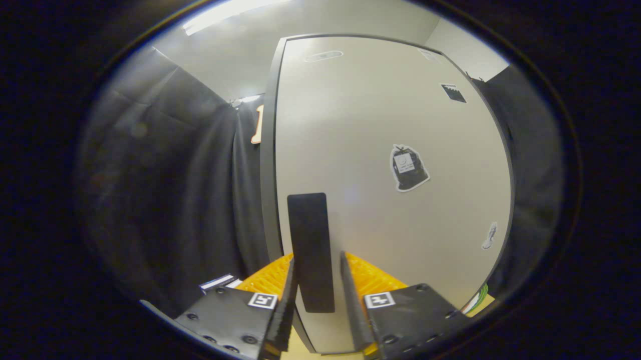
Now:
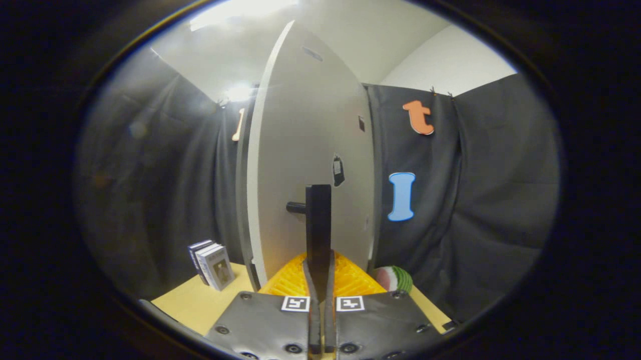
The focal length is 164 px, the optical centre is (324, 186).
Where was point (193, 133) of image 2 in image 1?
[201, 134]
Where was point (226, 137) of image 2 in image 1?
[243, 139]
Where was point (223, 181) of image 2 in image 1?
[243, 190]
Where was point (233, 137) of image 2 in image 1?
[252, 139]
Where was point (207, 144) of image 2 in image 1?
[220, 146]
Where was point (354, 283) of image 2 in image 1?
on the gripper
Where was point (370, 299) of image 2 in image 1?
on the gripper
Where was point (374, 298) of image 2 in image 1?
on the gripper
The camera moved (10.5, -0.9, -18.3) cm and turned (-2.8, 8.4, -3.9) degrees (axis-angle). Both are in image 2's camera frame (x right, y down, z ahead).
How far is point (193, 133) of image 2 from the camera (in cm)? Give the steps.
Same point in image 1: (201, 134)
Lens distortion: too large to triangulate
Depth by eye: about 66.7 cm
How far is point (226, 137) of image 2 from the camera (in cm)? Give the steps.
Same point in image 1: (243, 139)
Lens distortion: too large to triangulate
Depth by eye: about 88.2 cm
